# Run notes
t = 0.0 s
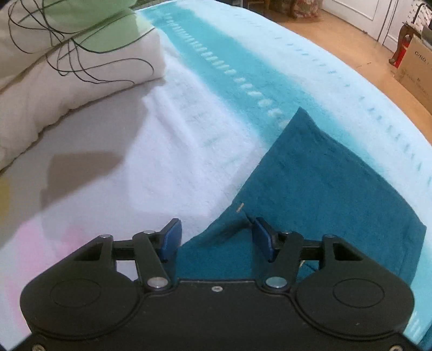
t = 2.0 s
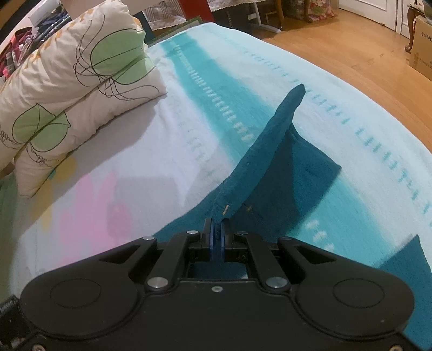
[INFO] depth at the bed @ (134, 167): 32.3 centimetres
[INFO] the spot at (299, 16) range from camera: 111.1 centimetres
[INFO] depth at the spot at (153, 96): 39.6 centimetres
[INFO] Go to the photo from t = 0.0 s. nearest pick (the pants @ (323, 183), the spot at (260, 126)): the pants @ (323, 183)
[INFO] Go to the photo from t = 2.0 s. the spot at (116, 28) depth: 24.7 centimetres
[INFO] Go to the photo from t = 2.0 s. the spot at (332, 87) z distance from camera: 29.5 centimetres
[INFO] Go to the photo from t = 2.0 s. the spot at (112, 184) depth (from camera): 32.0 centimetres
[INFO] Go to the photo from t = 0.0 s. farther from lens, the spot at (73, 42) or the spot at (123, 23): the spot at (123, 23)
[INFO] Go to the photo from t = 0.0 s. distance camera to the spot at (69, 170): 17.1 centimetres
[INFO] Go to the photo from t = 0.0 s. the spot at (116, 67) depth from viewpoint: 17.4 centimetres
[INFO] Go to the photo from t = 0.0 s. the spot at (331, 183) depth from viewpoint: 15.3 centimetres
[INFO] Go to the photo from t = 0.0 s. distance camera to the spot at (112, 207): 15.4 centimetres
